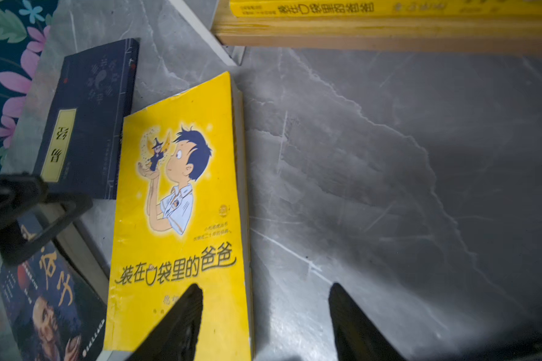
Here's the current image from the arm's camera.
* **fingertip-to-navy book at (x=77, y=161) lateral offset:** 223 millimeters left
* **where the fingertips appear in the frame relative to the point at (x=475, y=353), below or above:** above
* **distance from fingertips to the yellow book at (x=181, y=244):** 107 millimeters
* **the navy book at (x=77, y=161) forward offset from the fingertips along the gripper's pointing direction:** 172 millimeters
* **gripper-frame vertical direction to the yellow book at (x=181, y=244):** down
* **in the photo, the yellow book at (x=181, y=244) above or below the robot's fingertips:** above
